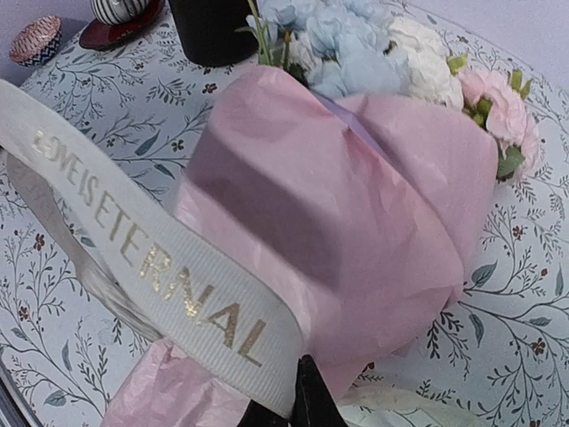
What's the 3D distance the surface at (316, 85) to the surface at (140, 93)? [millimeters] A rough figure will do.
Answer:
~252 millimeters
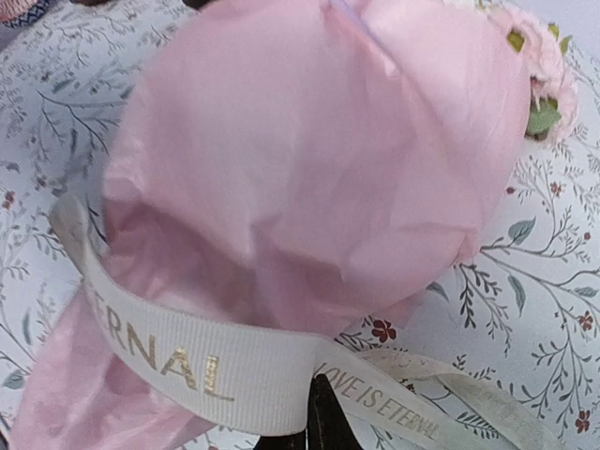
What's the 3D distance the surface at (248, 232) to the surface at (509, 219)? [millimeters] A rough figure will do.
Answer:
~188 millimeters
